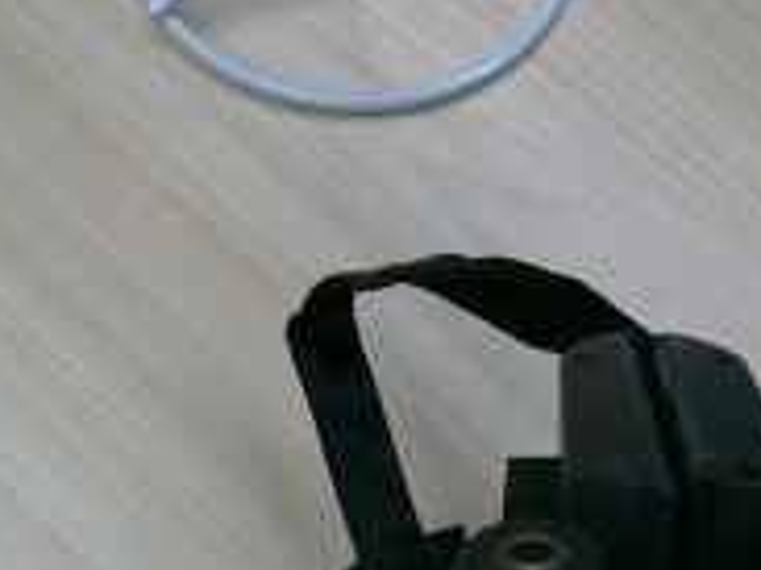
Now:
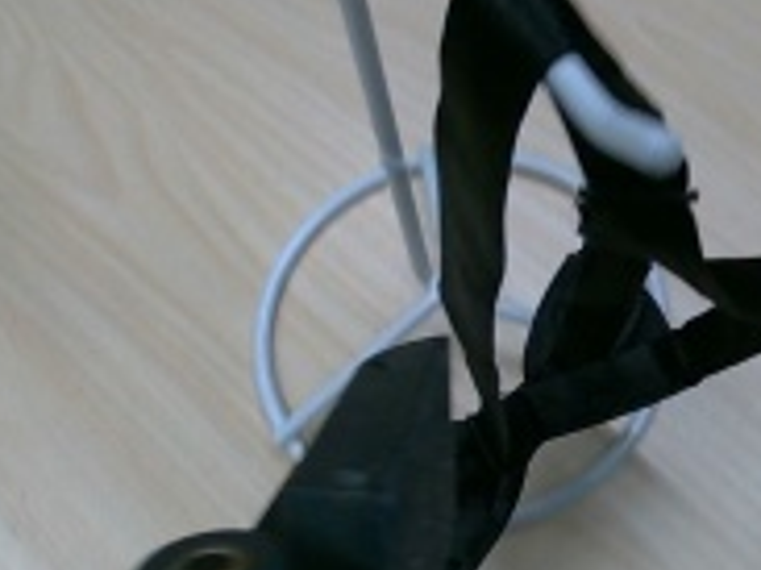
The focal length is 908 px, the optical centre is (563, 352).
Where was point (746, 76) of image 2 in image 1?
out of view
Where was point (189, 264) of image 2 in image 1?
out of view
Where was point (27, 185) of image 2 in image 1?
out of view
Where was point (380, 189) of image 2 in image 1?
out of view
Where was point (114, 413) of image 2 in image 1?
out of view
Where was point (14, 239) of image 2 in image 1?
out of view
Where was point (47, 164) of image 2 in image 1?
out of view
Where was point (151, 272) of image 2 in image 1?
out of view
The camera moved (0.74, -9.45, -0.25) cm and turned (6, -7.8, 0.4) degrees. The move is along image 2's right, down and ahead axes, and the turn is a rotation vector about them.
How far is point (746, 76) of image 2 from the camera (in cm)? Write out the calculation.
Same point in image 1: out of view, so can't triangulate
Depth by eye ≈ 34.6 cm
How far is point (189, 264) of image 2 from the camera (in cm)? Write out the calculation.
Same point in image 1: out of view, so can't triangulate
Depth by eye ≈ 31.1 cm
